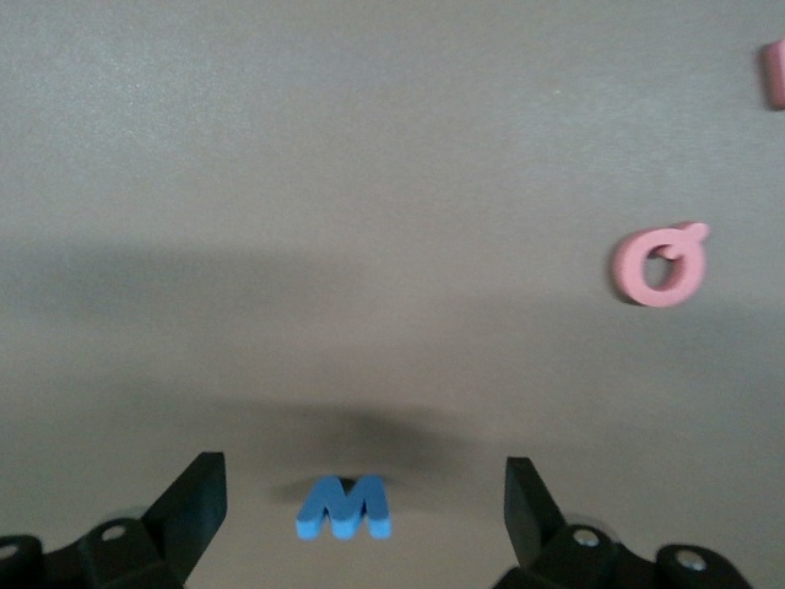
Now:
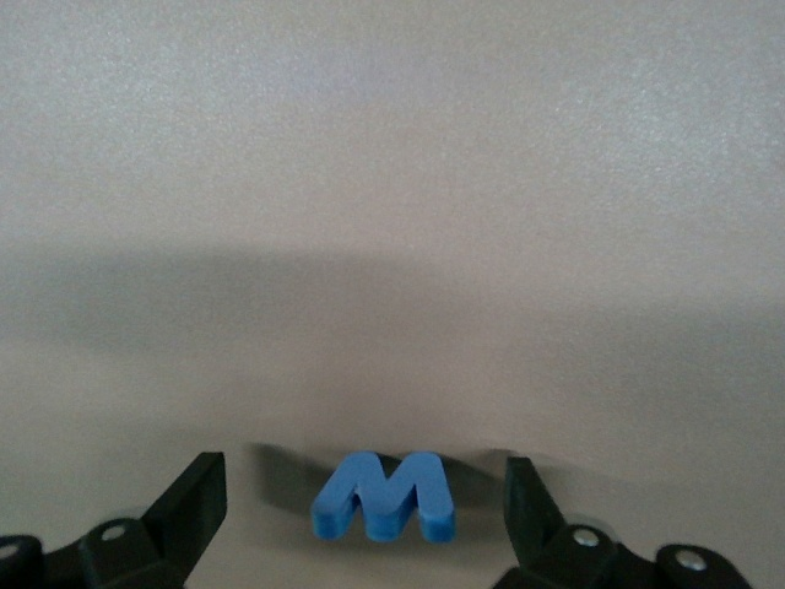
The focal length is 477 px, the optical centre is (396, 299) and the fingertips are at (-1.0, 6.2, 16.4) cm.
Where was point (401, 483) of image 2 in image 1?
[355, 498]
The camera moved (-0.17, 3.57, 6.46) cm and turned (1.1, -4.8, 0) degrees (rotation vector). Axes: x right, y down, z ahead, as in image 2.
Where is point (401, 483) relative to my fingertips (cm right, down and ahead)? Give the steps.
In image 1: (355, 498)
Lens distortion: small
Without the rotation = (355, 498) rotated by (-1.1, 4.8, 0) degrees = (395, 508)
Disparity in y = 508 - 483 = 25 px
Pixels from centre = 508 - 299 = 209 px
Depth = (focal length · move down - pixels from centre · move ahead) / disparity = (477 · 3.57 - 209 · 6.46) / 25 = (1702.89 - 1350.14) / 25 = 352.75 / 25 = 14.1 cm
Right of the camera = (x - centre x) · depth / focal length = (401 - 396) · 14.1 / 477 = 0.1 cm
Down from the camera = (y - centre y) · depth / focal length = (483 - 299) · 14.1 / 477 = 5.4 cm
Offset = (right, down, depth) - fingertips = (0.1, 5.4, 14.1) - (-1.0, 6.2, 16.4) = (1.1, -0.8, -2.3) cm
Between the fingers? maybe
